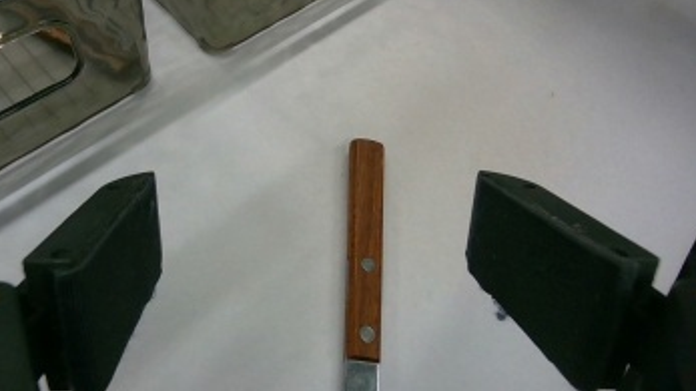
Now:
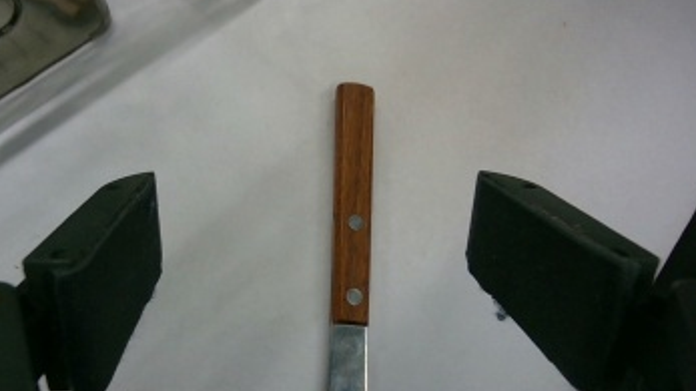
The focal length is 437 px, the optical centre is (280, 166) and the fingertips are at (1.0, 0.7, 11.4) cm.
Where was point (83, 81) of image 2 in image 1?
[123, 128]
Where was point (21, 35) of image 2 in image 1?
[74, 87]
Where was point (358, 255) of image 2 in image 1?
[370, 295]
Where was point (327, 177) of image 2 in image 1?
[342, 223]
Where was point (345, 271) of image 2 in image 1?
[359, 310]
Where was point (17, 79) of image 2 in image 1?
[66, 125]
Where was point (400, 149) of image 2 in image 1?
[407, 200]
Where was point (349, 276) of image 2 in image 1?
[362, 315]
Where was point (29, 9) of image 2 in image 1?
[87, 65]
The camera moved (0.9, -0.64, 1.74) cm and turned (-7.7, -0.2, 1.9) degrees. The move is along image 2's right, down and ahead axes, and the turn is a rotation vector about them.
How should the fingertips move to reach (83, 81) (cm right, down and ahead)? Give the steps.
Match in image 1: (123, 128)
Lens distortion: small
With the camera's turn undone = (123, 128) rotated by (7.7, 0.2, -1.9) degrees = (119, 73)
Parallax in x = 119 − 83 = 36 px
Pixels from centre = 119 − 280 = -161 px
Depth = (focal length × move right − pixels from centre × move ahead) / parallax = (437 × 0.9 − (-161) × 1.74) / 36 = (393.3 − (-280.14)) / 36 = 673.44 / 36 = 18.7 cm
Right of the camera = (x − centre x) × depth / focal length = (83 − 280) × 18.7 / 437 = -8.4 cm
Down from the camera = (y − centre y) × depth / focal length = (81 − 166) × 18.7 / 437 = -3.6 cm
From the fingertips = (right, down, depth) − fingertips = (-8.4, -3.6, 18.7) − (1.0, 0.7, 11.4) = (-9.4, -4.3, 7.3) cm
Between the fingers? no
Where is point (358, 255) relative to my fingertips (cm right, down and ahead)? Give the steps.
Match in image 1: (370, 295)
Lens distortion: small
With the camera's turn undone = (370, 295) rotated by (7.7, 0.2, -1.9) degrees = (372, 230)
Parallax in y = 230 − 255 = -25 px
Pixels from centre = 230 − 166 = 64 px
Depth = (focal length × move down − pixels from centre × move ahead) / parallax = (437 × (-0.64) − 64 × 1.74) / (-25) = (-279.68 − 111.36) / (-25) = -391.04 / (-25) = 15.6 cm
Right of the camera = (x − centre x) × depth / focal length = (358 − 280) × 15.6 / 437 = 2.8 cm
Down from the camera = (y − centre y) × depth / focal length = (255 − 166) × 15.6 / 437 = 3.2 cm
From the fingertips = (right, down, depth) − fingertips = (2.8, 3.2, 15.6) − (1.0, 0.7, 11.4) = (1.8, 2.5, 4.2) cm
Between the fingers? no
